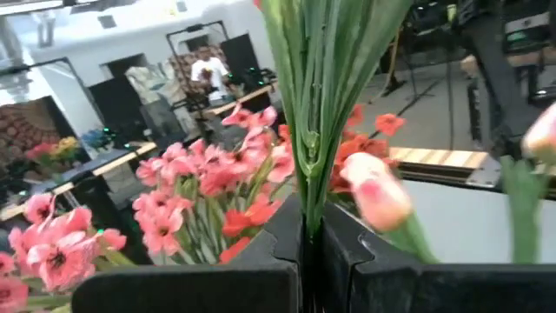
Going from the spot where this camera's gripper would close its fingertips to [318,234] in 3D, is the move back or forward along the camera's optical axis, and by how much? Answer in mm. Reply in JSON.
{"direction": "back", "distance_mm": 26}

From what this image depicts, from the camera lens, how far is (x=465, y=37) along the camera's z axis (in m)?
0.557

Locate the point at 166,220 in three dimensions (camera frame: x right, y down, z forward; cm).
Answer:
(-8.7, 4.6, 21.2)

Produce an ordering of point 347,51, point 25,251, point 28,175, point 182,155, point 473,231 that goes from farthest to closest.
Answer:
point 28,175 > point 473,231 > point 182,155 > point 25,251 > point 347,51

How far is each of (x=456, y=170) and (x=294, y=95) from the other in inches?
28.85

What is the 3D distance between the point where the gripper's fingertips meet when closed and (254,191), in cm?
12.1

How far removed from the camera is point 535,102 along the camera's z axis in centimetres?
49.1

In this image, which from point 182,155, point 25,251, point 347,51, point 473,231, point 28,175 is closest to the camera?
point 347,51

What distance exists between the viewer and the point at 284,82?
0.272 ft

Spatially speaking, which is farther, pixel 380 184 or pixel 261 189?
pixel 261 189

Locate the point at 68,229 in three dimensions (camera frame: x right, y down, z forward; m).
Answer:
(-0.140, 0.046, 0.183)

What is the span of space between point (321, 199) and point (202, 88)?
364.2 centimetres

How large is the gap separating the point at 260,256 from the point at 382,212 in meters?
0.134

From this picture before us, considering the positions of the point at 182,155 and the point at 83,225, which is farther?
the point at 182,155

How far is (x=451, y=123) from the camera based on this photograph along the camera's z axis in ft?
8.861

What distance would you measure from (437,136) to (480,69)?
2287mm

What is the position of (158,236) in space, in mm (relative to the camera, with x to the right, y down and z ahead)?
(-89, 56, 204)

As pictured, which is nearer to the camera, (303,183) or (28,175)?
(303,183)

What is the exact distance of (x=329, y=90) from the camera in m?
0.080

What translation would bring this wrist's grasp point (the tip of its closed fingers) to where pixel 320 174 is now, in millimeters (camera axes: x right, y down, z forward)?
(1, -15, -28)

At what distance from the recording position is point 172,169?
0.261 m

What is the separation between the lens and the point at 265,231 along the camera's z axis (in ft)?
0.245

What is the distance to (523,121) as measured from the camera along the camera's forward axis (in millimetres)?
492

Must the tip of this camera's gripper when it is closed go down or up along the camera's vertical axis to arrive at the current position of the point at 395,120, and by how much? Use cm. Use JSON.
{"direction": "up", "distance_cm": 6.9}

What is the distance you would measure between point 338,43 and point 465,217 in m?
0.604

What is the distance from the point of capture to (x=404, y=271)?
0.038m

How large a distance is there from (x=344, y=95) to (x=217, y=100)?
3.642 metres
